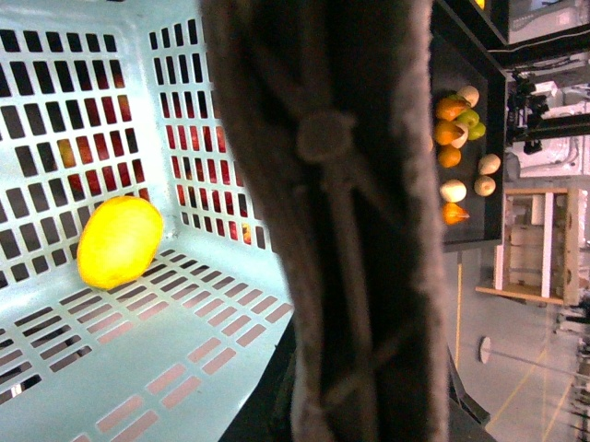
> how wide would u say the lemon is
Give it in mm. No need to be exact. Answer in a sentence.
Edge to edge, the lemon spans 58 millimeters.
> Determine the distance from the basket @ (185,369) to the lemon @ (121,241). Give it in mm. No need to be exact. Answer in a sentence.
As the crow flies, the basket to the lemon is 118 millimeters.
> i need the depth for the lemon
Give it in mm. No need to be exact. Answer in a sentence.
The lemon appears at a camera distance of 287 millimeters.
